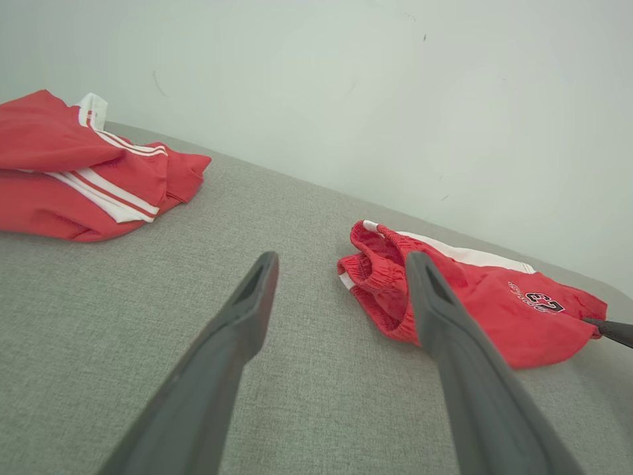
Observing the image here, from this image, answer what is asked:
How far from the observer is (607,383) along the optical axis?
0.980 ft

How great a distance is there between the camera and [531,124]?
55.7cm

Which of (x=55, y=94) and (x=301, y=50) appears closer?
(x=301, y=50)

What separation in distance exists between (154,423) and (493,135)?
2.175 feet

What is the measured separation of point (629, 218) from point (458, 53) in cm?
56.1

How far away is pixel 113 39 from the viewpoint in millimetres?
502

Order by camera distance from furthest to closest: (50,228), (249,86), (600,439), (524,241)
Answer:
(524,241), (249,86), (600,439), (50,228)

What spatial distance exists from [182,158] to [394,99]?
384 millimetres

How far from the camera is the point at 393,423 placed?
0.670ft

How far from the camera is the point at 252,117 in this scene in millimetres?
562

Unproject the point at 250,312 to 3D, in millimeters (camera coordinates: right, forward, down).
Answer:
(-16, 81, 18)

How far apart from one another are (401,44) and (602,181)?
20.12 inches

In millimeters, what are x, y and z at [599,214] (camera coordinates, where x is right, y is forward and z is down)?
(626, 656, -50)

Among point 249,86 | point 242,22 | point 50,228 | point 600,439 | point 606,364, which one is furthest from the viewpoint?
point 249,86

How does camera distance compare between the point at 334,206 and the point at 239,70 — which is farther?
the point at 239,70

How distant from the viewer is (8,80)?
1.761ft

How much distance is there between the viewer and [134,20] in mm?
488

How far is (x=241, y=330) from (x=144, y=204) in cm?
21.2

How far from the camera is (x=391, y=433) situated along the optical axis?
0.20 m

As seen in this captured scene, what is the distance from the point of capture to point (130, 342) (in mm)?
194

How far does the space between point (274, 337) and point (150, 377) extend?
0.248 feet

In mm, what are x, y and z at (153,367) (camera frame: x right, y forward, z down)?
(-92, 188, 73)

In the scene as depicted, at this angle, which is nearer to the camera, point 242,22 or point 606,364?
point 606,364
